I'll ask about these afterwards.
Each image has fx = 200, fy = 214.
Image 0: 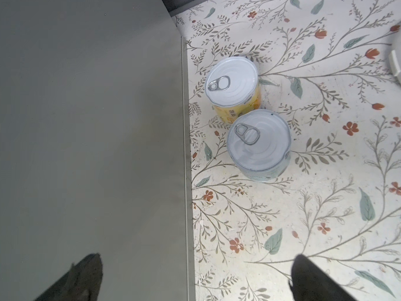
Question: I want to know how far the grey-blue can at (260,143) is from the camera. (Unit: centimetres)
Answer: 23.6 centimetres

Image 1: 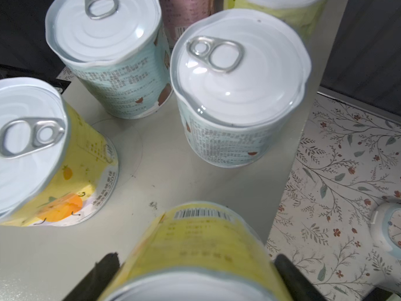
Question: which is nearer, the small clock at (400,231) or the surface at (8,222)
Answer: the surface at (8,222)

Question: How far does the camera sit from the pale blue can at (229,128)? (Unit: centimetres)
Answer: 9.7 centimetres

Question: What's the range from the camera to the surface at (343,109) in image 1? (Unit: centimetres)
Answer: 55.4 centimetres

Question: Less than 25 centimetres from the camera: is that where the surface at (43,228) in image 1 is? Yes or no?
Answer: yes

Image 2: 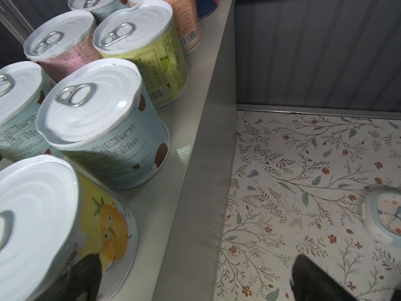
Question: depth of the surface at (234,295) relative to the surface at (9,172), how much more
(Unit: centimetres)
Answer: 28.9 centimetres

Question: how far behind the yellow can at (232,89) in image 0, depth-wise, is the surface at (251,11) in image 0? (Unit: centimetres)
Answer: 10.1 centimetres

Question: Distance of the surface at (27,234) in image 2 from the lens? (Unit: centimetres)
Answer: 8.7 centimetres

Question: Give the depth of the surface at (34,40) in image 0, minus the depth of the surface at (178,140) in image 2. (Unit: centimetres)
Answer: -5.2 centimetres

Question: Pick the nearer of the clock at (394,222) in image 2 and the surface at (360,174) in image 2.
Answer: the clock at (394,222) in image 2

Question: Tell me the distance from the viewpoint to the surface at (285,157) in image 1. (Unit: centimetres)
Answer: 15.3 centimetres

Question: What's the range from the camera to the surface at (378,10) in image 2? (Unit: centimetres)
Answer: 39.5 centimetres

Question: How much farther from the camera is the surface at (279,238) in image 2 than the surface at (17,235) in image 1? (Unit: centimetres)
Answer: 29.3 centimetres

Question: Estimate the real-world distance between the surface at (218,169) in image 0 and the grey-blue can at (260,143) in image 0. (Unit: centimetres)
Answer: 9.4 centimetres

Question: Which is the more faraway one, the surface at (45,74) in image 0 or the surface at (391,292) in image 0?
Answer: the surface at (391,292) in image 0

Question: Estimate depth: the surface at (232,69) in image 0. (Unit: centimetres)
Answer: 28.1 centimetres

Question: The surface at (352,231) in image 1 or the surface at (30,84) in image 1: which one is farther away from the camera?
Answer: the surface at (352,231) in image 1

